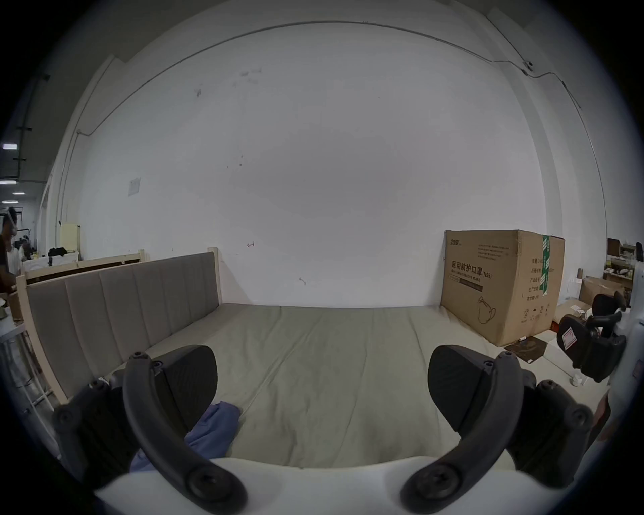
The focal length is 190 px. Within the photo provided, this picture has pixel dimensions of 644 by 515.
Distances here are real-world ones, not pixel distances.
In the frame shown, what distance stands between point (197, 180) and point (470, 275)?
183.6 centimetres

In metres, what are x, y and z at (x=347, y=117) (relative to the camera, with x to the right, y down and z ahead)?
(0.162, -0.917, 1.013)

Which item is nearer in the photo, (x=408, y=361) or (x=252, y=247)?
(x=408, y=361)

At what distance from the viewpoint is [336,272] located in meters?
1.14

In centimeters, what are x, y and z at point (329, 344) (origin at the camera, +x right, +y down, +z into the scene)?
(3.0, 34.9, 71.9)

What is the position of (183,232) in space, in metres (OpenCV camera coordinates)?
(-1.024, -0.189, 1.168)

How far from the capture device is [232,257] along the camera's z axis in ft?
3.83

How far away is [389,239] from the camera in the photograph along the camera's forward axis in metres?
1.09

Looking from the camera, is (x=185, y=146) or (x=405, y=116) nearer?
(x=405, y=116)

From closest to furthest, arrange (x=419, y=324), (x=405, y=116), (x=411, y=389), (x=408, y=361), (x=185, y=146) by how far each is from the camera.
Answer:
(x=411, y=389) < (x=408, y=361) < (x=419, y=324) < (x=405, y=116) < (x=185, y=146)

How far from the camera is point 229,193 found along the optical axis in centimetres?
112.2

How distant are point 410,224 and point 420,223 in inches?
2.76

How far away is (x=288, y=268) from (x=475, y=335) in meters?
1.08

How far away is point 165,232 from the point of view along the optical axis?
1.18 m

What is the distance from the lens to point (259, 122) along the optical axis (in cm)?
105.4

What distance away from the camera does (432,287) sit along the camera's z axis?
1106 mm

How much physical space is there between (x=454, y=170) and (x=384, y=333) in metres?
1.14

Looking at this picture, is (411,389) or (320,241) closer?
(411,389)

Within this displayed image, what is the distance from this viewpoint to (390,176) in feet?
3.43

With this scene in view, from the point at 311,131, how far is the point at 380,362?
128.5 centimetres

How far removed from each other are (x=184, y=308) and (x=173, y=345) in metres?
0.24

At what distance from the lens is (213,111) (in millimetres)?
1055

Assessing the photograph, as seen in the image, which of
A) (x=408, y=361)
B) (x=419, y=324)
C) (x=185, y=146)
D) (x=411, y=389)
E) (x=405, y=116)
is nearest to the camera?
(x=411, y=389)
